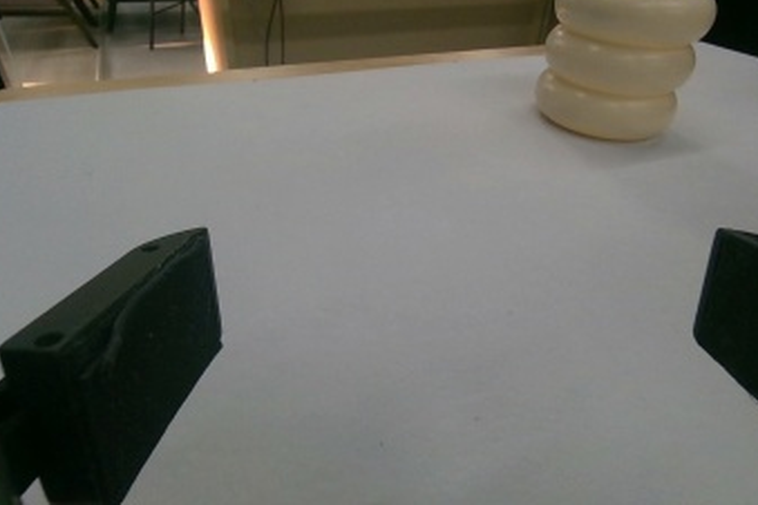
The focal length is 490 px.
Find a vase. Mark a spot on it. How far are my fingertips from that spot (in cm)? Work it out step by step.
Where the fingertips would meet: pixel (447, 245), depth ≈ 11.2 cm
Vase: pixel (624, 52), depth ≈ 31.5 cm
Forward = object depth - fingertip depth = 31.5 - 11.2 = 20.3 cm
Right of the fingertips ≈ 13.4 cm
Down from the fingertips ≈ -12.2 cm
Distance = √(forward² + right² + down²) = √(20.3² + 13.4² + (-12.2)²) = 27.2 cm
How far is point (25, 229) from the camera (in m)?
0.226
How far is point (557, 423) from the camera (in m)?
0.159
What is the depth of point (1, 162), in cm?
27.6
